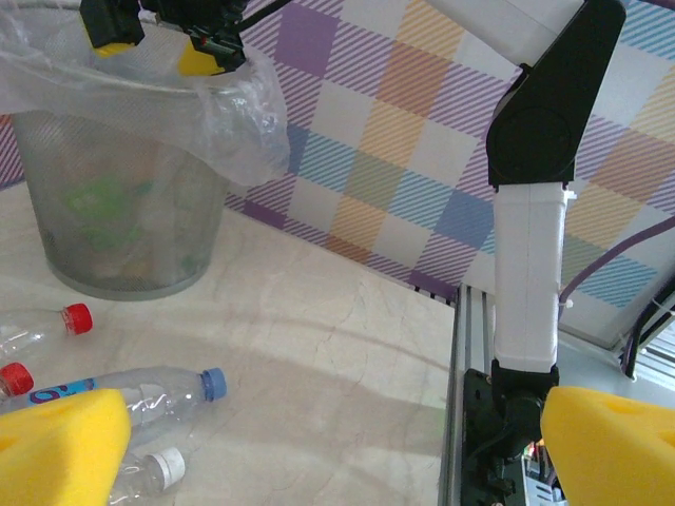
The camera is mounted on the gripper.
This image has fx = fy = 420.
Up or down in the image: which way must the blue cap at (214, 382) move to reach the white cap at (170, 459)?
Down

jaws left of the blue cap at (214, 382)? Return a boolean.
False

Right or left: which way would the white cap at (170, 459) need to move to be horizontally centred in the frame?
Right

